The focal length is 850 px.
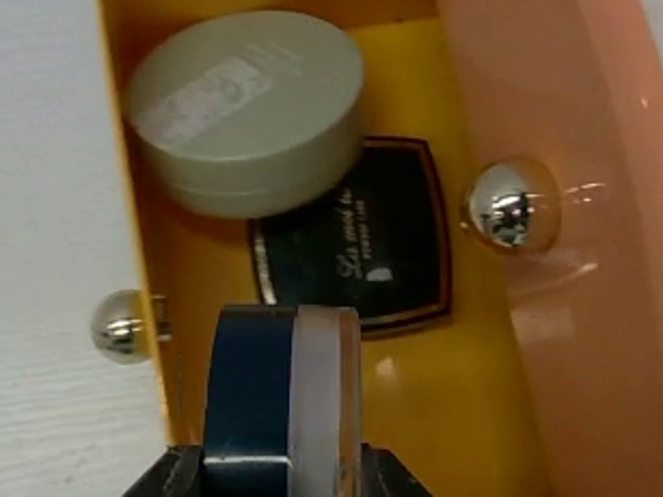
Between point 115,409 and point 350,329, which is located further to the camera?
point 115,409

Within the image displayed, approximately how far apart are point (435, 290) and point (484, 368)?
0.04 m

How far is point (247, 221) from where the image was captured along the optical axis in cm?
28.6

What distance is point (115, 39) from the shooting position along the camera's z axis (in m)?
0.27

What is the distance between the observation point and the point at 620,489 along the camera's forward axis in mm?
199

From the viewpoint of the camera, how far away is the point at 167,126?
0.852 ft

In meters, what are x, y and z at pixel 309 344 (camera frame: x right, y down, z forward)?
(-0.004, 0.016, 0.141)

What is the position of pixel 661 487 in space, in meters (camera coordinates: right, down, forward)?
(0.069, 0.050, 0.178)

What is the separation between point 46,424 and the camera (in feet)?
1.22

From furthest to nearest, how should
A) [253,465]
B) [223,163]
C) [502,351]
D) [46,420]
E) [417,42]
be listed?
1. [46,420]
2. [417,42]
3. [502,351]
4. [223,163]
5. [253,465]

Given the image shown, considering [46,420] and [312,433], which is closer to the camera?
[312,433]

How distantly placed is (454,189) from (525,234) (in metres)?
0.11

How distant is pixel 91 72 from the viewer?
414 millimetres

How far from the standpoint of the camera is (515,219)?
196 millimetres

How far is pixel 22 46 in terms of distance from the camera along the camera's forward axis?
0.41 m

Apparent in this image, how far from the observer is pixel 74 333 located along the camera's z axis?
38.2cm

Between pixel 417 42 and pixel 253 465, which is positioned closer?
pixel 253 465

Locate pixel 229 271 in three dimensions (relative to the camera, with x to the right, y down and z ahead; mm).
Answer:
(-35, 8, 296)

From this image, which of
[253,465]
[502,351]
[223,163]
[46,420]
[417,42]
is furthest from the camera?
[46,420]

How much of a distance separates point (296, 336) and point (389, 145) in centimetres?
16.1

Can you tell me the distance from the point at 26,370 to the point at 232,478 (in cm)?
27.6

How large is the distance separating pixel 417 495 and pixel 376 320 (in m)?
0.17

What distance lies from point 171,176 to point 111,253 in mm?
146
